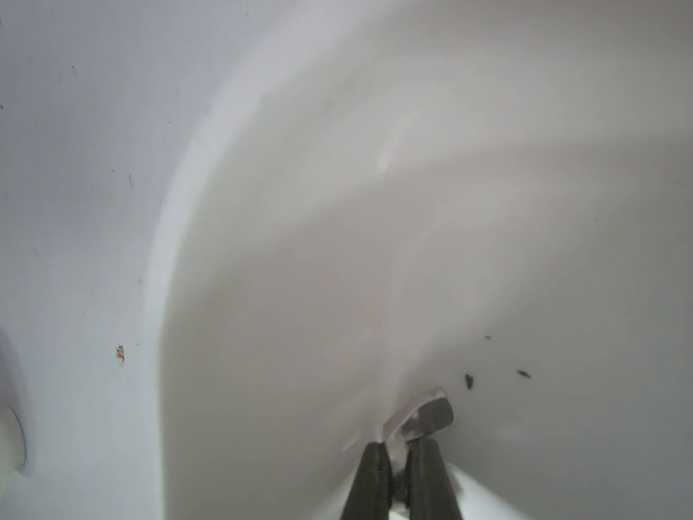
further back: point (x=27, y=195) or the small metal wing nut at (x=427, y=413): point (x=27, y=195)
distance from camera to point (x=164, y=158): 15.4 centimeters
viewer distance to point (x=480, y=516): 9.5 centimeters
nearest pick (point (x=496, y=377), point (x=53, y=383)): point (x=496, y=377)
